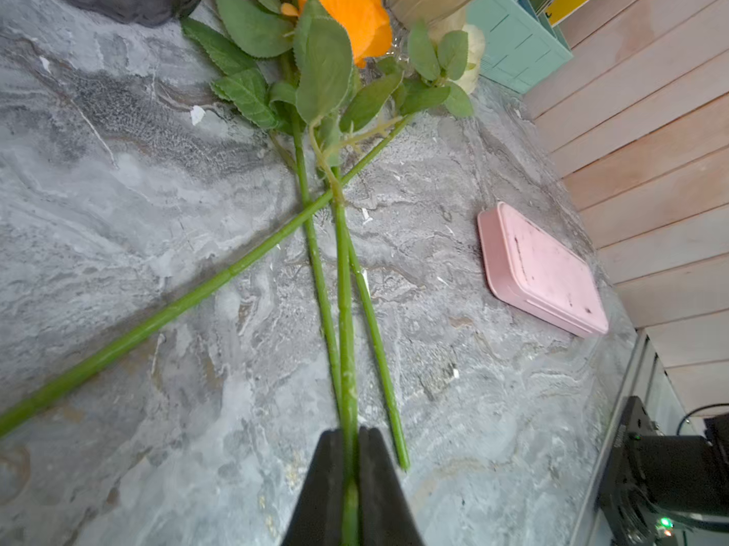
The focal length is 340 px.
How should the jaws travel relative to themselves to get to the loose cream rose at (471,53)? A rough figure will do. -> 129 millimeters to the right; 94 millimeters up; 349 millimeters forward.
